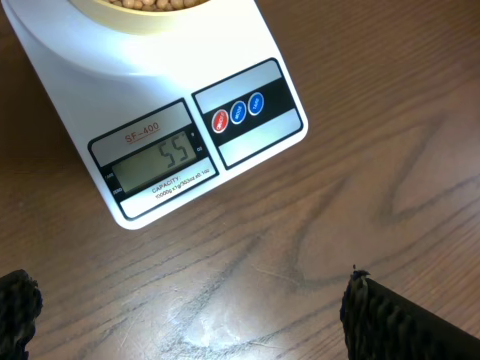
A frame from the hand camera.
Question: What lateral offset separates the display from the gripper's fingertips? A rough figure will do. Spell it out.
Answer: Two centimetres left

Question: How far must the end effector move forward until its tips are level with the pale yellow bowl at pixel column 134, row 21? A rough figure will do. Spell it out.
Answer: Ten centimetres

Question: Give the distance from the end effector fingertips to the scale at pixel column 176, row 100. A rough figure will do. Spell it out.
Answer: Fourteen centimetres

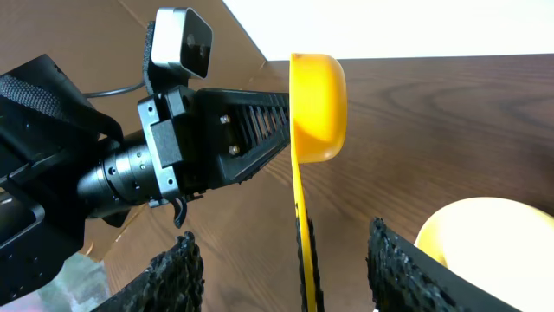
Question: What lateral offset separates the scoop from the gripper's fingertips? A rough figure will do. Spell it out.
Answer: Two centimetres right

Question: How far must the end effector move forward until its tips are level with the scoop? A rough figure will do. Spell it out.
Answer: Six centimetres

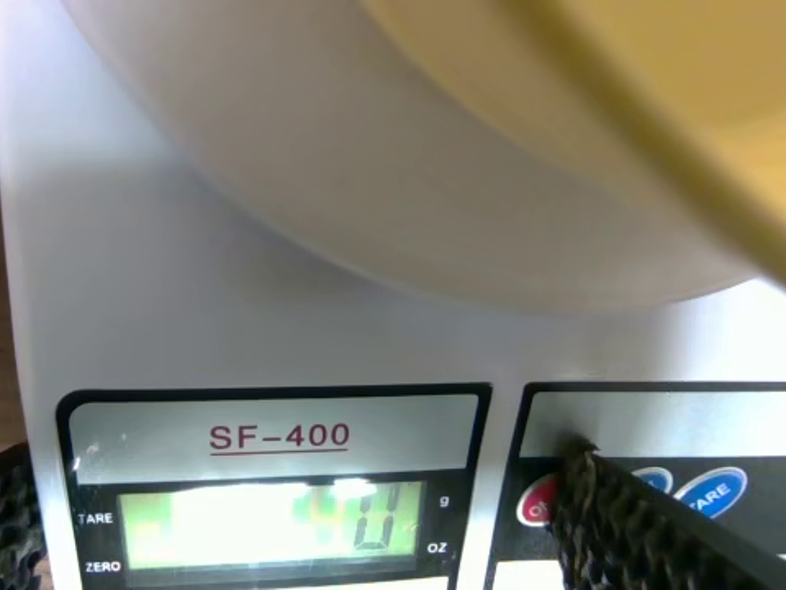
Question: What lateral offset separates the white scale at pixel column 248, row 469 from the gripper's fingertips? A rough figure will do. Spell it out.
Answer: One centimetre left

